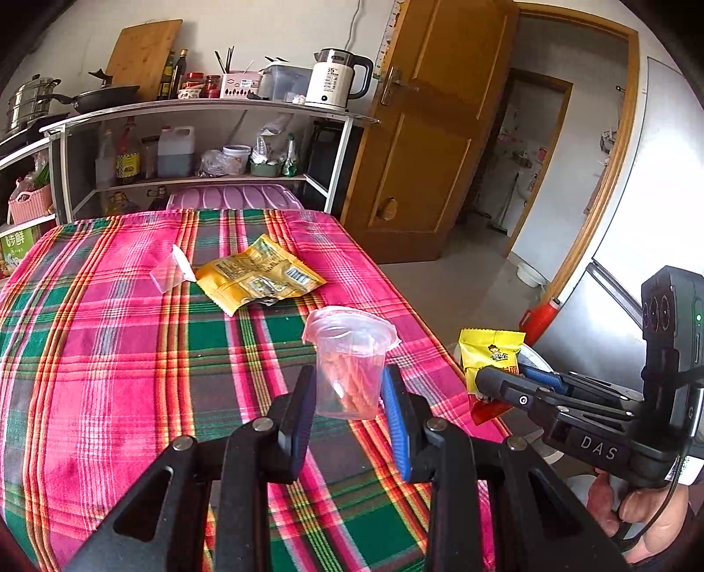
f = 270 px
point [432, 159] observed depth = 115.5 cm.
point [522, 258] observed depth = 216.0 cm.
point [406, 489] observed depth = 15.3 cm.
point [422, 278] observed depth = 149.6 cm.
